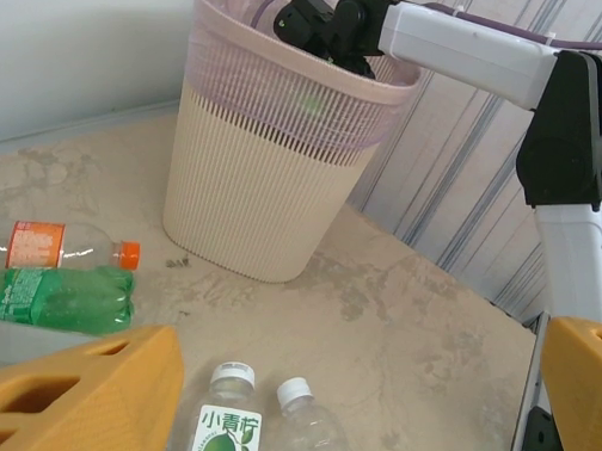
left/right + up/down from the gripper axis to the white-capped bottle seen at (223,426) 109 mm left, then 286 mm down.
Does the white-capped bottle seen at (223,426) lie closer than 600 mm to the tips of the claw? Yes.
